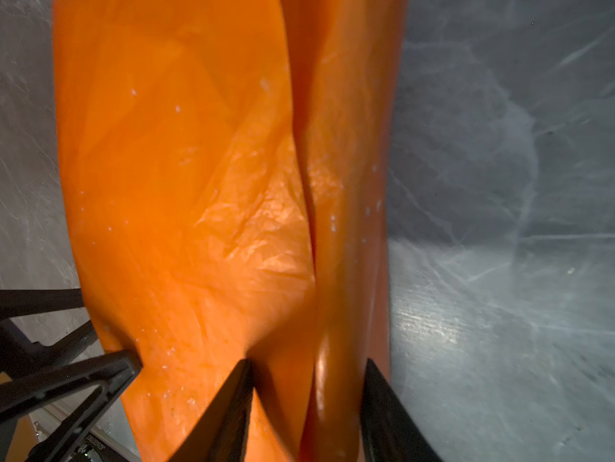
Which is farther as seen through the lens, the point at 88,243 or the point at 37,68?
the point at 37,68

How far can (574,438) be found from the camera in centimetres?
12.4

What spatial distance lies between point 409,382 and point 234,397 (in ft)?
0.387

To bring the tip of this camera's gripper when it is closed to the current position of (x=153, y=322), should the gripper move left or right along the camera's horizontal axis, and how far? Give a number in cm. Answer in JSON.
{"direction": "left", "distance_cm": 6.7}

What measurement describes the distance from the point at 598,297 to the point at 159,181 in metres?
0.175

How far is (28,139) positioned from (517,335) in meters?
0.455

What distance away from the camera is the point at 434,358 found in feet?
0.469

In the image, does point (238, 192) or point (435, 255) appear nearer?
point (238, 192)

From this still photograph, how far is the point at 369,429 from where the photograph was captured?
0.079 meters

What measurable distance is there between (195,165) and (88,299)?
0.371 ft

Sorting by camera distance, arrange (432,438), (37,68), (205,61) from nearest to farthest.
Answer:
(205,61) < (432,438) < (37,68)

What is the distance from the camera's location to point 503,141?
0.352ft

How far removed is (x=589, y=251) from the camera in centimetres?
10.5

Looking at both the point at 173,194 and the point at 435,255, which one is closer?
the point at 173,194

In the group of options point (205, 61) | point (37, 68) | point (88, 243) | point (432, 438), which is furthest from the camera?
point (37, 68)

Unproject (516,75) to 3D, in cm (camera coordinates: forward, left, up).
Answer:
(10.1, -8.2, 5.7)

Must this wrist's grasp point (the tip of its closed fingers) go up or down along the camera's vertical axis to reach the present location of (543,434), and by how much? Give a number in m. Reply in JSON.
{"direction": "down", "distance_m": 0.043}

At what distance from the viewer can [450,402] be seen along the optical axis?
145 mm

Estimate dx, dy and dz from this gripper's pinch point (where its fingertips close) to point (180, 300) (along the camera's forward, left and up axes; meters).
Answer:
(0.005, 0.049, 0.024)

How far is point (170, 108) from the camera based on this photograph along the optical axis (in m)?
0.077

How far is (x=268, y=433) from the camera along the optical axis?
9.0 cm

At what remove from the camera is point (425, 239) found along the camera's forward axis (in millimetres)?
129

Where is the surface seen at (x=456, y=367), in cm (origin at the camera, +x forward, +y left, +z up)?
(13.9, -7.9, -6.7)

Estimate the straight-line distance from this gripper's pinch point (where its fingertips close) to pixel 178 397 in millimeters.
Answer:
69

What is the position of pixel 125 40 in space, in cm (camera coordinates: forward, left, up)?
(8.1, 5.8, 5.7)

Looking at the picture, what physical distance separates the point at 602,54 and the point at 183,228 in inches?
6.14

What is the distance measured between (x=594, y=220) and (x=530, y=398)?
0.083 m
